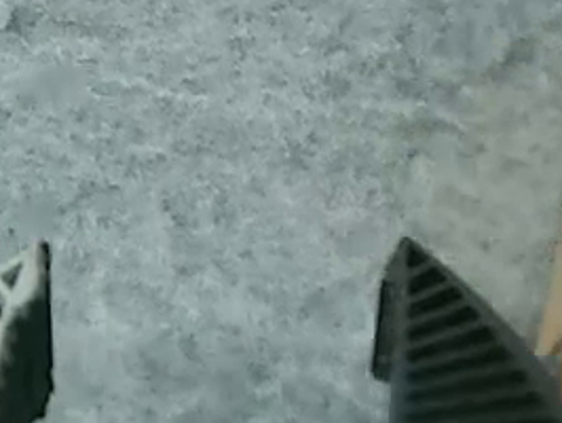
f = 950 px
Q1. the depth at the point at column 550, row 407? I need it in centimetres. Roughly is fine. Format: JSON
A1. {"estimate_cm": 10}

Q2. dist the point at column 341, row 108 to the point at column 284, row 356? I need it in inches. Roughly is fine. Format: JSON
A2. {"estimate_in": 3}

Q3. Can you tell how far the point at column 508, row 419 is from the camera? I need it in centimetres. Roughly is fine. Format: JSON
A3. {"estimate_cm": 10}

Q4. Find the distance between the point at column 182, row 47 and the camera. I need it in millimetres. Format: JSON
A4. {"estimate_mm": 287}

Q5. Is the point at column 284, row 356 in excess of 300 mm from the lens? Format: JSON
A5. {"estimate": false}

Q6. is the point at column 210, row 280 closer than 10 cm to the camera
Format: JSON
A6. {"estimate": false}

